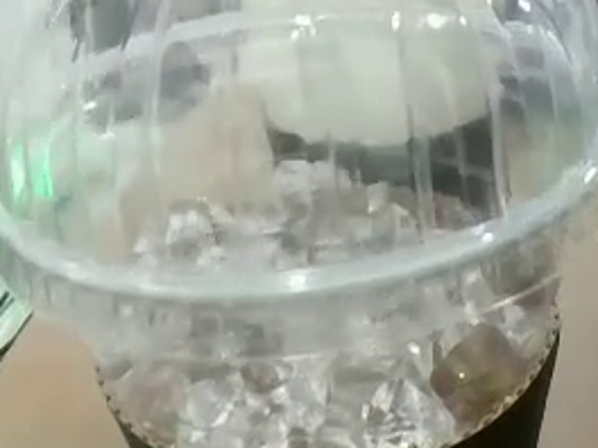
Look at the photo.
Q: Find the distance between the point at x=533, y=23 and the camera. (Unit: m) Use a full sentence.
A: From where the picture was taken, the point at x=533, y=23 is about 0.087 m away.
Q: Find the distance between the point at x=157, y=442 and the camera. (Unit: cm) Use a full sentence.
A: From the viewpoint of this photo, the point at x=157, y=442 is 11.1 cm away.
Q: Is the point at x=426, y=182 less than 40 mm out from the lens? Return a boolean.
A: false
